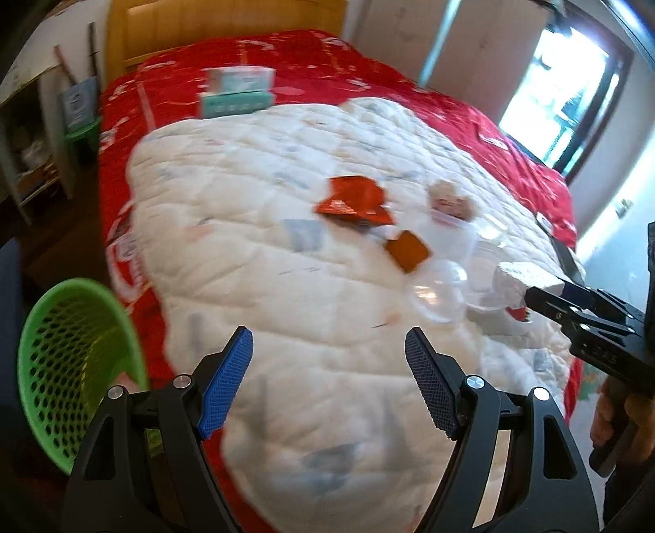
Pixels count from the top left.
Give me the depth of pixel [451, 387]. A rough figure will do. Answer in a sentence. In this image, the depth of pixel [451, 387] is roughly 7 centimeters.
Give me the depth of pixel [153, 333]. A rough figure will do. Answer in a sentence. In this image, the depth of pixel [153, 333] is roughly 21 centimeters.
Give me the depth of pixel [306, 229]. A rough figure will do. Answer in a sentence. In this image, the depth of pixel [306, 229] is roughly 23 centimeters.
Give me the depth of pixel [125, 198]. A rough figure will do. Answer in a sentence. In this image, the depth of pixel [125, 198] is roughly 30 centimeters.
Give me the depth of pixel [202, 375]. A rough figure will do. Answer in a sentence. In this image, the depth of pixel [202, 375] is roughly 7 centimeters.
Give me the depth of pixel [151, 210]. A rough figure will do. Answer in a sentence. In this image, the depth of pixel [151, 210] is roughly 22 centimeters.
